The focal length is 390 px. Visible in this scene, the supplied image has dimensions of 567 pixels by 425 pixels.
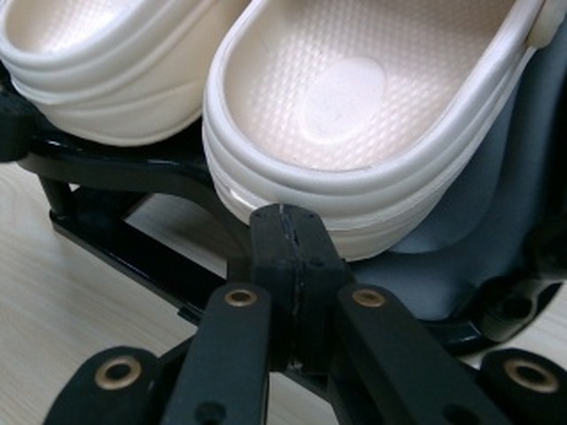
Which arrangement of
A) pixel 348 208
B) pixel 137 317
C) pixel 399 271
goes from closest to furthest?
pixel 348 208
pixel 399 271
pixel 137 317

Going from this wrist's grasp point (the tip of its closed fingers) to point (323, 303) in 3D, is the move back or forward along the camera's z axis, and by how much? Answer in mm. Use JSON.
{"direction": "back", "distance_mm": 34}

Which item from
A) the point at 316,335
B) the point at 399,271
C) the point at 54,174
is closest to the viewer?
the point at 316,335

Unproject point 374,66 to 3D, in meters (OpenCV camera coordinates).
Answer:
(0.037, -0.061, 0.164)

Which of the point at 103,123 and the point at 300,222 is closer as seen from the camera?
the point at 300,222

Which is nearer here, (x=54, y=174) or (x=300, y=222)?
(x=300, y=222)

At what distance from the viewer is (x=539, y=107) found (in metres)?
0.179

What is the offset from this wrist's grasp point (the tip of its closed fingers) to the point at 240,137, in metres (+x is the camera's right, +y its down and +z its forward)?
(-0.011, -0.029, 0.002)

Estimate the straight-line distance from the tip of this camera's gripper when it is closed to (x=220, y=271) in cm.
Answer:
16.0

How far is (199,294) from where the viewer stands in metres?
0.238

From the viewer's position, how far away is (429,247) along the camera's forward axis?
157 mm

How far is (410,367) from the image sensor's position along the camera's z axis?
5.6 cm

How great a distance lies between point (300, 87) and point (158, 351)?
16.8cm

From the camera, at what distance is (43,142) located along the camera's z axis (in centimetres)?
17.1

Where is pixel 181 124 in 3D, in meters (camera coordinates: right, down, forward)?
(-0.046, -0.040, 0.172)

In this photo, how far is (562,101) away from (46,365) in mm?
289

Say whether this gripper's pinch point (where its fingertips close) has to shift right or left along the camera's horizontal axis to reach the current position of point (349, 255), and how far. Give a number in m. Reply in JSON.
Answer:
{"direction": "right", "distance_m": 0.026}

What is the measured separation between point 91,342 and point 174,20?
18.4cm

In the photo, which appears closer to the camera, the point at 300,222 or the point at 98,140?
the point at 300,222

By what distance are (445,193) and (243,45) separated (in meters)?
0.103

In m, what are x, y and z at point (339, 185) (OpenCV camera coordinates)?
(0.014, -0.007, 0.100)

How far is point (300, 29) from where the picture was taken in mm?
168

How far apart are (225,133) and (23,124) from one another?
86mm

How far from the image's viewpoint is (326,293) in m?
0.079

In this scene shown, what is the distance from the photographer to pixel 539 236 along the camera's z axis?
0.111m

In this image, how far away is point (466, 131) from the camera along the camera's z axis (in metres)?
0.131

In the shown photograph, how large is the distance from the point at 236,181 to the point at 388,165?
0.047 m
